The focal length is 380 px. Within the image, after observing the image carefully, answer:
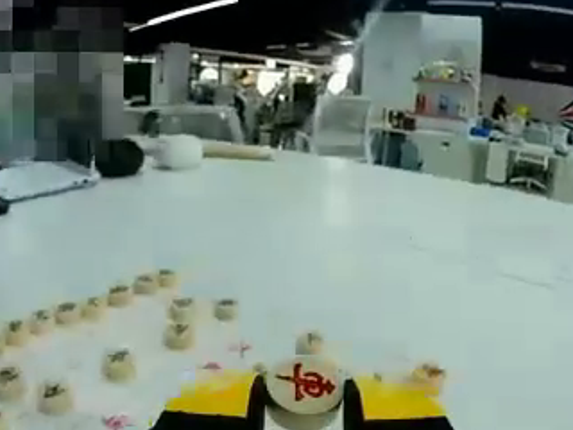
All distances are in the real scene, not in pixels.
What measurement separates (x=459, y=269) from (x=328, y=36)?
5099 millimetres

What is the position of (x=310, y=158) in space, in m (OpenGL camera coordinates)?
(0.079, 0.185, -1.232)

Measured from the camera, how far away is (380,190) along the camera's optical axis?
0.844m

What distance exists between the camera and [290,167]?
1060mm

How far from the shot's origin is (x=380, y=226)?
0.601 metres

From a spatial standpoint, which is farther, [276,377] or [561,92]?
[561,92]

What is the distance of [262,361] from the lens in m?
0.281

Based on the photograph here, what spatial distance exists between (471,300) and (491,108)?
5.096 metres

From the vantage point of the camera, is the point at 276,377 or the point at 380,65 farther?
the point at 380,65

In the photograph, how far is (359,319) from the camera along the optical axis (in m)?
0.344

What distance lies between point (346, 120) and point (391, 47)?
250.2 centimetres

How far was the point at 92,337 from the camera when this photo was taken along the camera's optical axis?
285 mm

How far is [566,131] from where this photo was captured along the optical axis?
13.020 ft

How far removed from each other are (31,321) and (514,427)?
39.6cm

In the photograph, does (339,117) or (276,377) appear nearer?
(276,377)

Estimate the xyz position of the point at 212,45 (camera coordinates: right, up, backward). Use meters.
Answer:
(-1.109, 2.469, -5.087)

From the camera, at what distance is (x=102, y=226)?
1.792 ft
